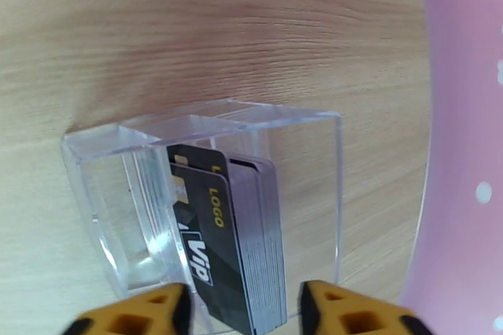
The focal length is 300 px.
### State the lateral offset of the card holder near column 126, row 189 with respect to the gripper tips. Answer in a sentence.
For the fingers to line up with the card holder near column 126, row 189, the hand should shift 2.6 in left.

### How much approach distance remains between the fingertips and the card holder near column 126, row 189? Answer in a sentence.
The forward distance from the fingertips along the approach axis to the card holder near column 126, row 189 is 2.6 in.

